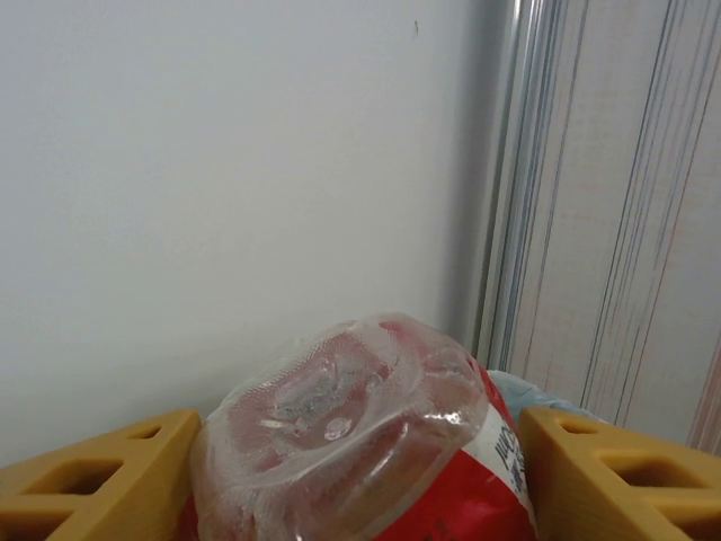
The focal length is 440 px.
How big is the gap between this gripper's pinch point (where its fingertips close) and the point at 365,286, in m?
0.423

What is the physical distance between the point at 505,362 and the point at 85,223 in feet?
1.667

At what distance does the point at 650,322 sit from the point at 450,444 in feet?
1.616

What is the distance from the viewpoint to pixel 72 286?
1.002 ft

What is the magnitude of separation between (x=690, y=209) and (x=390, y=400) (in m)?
0.475

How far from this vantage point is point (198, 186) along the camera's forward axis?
0.351m

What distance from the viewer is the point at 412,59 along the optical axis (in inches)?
18.81

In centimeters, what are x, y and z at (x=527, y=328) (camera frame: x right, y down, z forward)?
(22.0, 7.8, 56.0)

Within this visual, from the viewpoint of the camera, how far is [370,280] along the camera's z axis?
1.701 feet

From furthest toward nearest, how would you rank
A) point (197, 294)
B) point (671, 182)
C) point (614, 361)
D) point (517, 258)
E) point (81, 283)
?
point (517, 258), point (614, 361), point (671, 182), point (197, 294), point (81, 283)

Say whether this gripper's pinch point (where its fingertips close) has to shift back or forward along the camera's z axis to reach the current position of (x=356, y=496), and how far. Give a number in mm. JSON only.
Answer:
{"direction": "back", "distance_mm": 35}

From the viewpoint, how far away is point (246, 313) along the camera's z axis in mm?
412

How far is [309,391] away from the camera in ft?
0.259

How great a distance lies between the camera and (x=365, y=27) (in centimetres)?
42.5

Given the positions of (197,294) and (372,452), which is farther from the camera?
(197,294)

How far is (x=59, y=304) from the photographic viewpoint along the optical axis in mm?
303

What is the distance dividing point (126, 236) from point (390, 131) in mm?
290

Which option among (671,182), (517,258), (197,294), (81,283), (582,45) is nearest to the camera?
(81,283)

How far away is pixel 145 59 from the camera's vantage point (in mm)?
303

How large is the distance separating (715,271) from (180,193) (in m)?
0.486

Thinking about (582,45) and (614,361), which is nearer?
(582,45)

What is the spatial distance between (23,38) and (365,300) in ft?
1.245

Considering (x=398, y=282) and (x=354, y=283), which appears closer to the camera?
(x=354, y=283)

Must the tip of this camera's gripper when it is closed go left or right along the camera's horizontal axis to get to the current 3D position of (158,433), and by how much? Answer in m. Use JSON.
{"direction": "left", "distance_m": 0.038}

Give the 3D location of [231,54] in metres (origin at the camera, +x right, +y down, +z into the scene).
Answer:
(-0.098, -0.167, 0.343)

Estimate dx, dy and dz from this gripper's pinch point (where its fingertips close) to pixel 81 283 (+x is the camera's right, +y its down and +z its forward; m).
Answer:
(-0.196, -0.023, 0.215)

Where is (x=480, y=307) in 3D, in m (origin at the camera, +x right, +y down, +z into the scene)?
(0.168, 0.053, 0.594)
